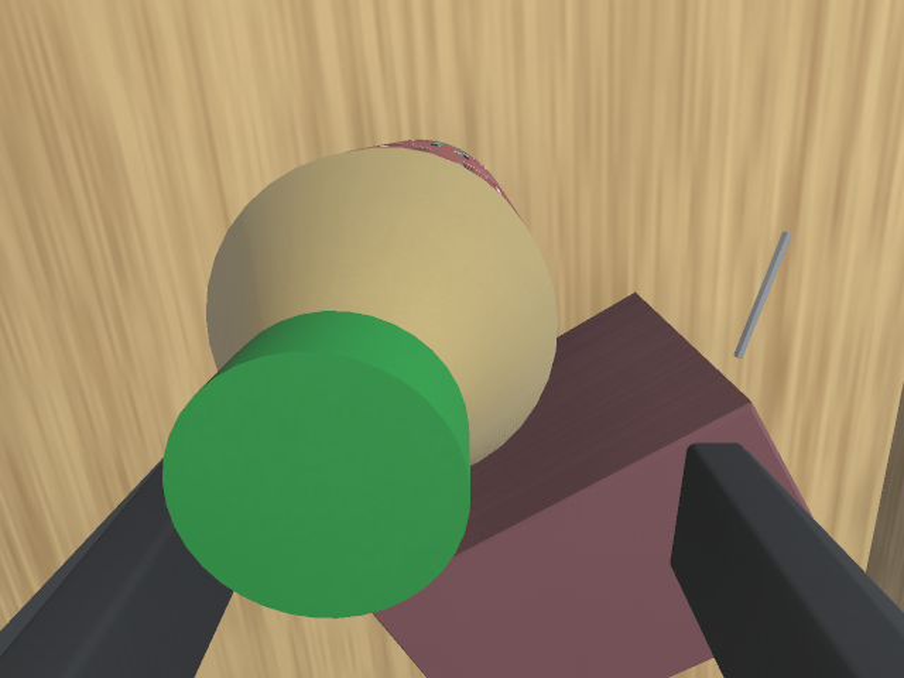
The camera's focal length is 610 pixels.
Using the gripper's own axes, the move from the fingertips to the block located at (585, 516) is 1.2 inches right, 1.2 inches down and 1.5 inches forward.
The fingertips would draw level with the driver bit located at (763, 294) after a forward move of 5.2 inches.
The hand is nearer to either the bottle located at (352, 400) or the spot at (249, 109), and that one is the bottle located at (352, 400).
